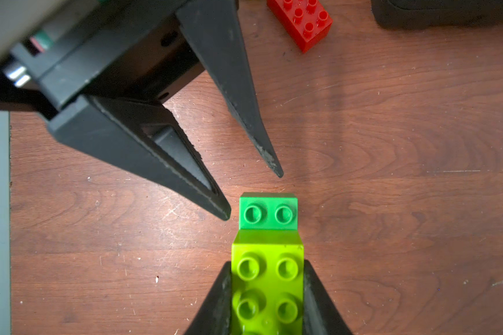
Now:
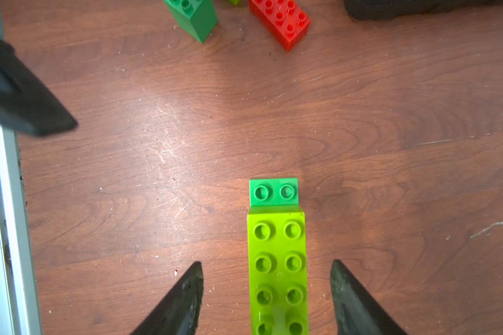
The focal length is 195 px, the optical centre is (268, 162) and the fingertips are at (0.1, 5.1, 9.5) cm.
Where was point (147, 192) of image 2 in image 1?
[137, 187]
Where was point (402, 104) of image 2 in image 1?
[426, 124]
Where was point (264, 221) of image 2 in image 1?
[253, 254]
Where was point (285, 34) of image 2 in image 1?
[303, 34]
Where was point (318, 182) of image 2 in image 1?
[323, 200]
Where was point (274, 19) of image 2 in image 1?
[292, 16]
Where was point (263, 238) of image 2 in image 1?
[250, 276]
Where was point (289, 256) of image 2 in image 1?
[283, 301]
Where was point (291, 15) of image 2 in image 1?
[311, 13]
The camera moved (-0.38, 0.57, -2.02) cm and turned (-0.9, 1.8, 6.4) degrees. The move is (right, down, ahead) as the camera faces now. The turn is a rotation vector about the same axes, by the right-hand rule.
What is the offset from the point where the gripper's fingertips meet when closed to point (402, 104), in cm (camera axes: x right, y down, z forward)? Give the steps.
Match in image 1: (426, 124)
Lens distortion: small
Corrected for the turn = (426, 124) rotated by (0.9, -1.8, -6.4) degrees = (411, 105)
Disparity in x = 411 - 402 = 9 px, too small to triangulate
Depth ≈ 22.1 cm
Right of the camera ≈ 15.3 cm
Down from the camera ≈ -6.1 cm
From the fingertips = (right, down, depth) - fingertips = (15.3, -6.1, 22.1) - (0.1, 5.1, 9.5) = (15.2, -11.2, 12.6) cm
Between the fingers? no
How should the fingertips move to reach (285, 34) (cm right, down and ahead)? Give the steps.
Match in image 1: (303, 34)
Lens distortion: small
Corrected for the turn = (303, 34) rotated by (0.9, -1.8, -6.4) degrees = (282, 27)
Disparity in y = 27 - 34 = -7 px, too small to triangulate
Depth ≈ 20.4 cm
Right of the camera ≈ 1.8 cm
Down from the camera ≈ -12.4 cm
From the fingertips = (right, down, depth) - fingertips = (1.8, -12.4, 20.4) - (0.1, 5.1, 9.5) = (1.7, -17.5, 10.9) cm
Between the fingers? no
